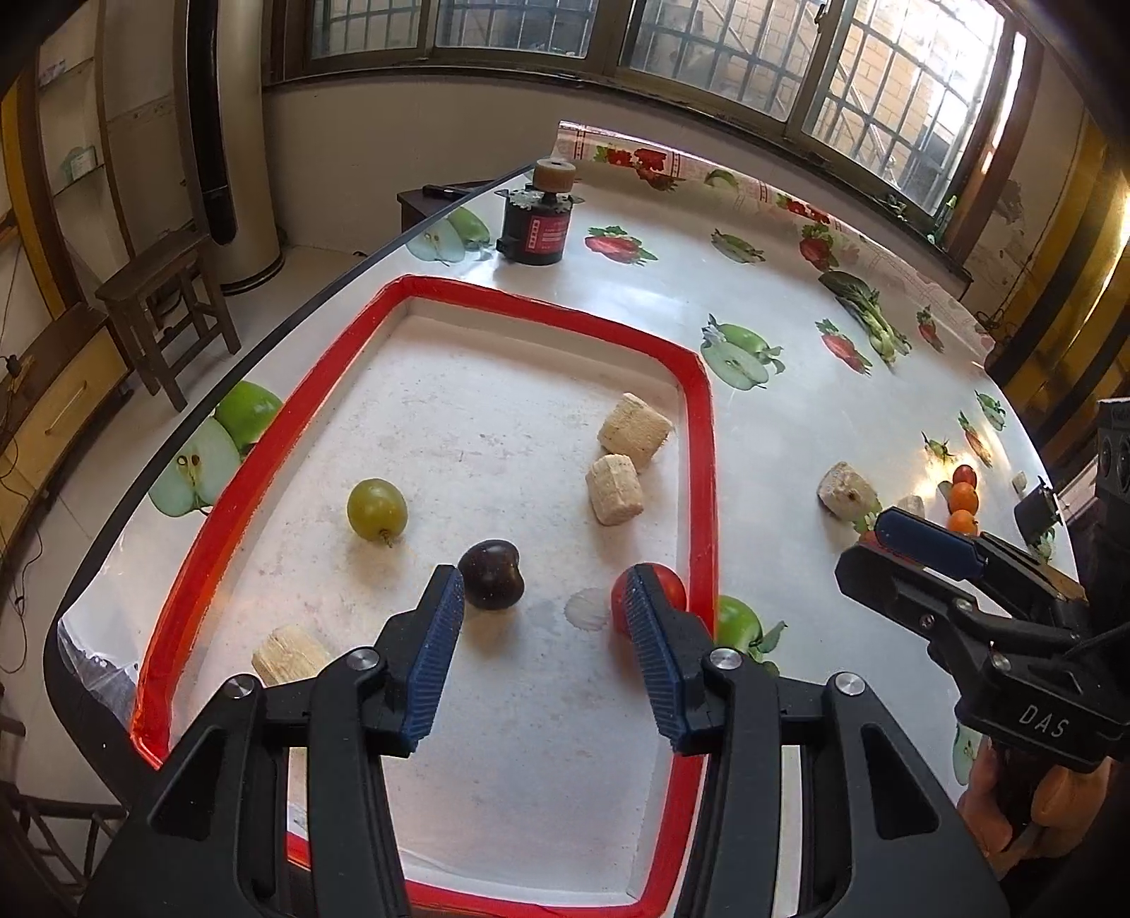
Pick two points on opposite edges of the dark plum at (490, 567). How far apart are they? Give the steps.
Physical size ~ 2.9 cm
Endpoints: (482, 541), (503, 609)
Size in the image = sqrt((503 - 482)**2 + (609 - 541)**2) = 71 px
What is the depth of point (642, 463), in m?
0.225
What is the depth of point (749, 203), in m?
0.492
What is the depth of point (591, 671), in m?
0.165
